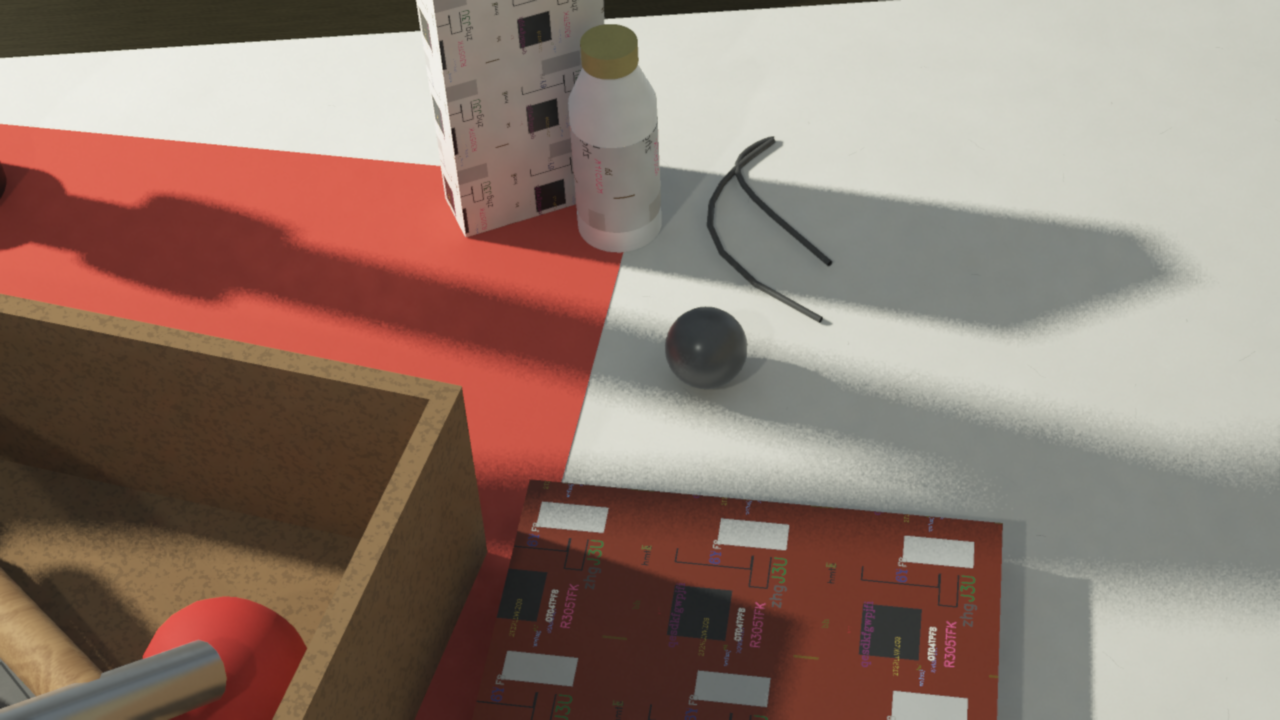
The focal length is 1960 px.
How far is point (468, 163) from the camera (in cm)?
106.7
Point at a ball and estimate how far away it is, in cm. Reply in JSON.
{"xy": [706, 347], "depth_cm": 99.0}
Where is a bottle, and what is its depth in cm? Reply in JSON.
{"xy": [615, 143], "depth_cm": 103.4}
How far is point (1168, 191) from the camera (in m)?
1.111
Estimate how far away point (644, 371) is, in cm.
103.1
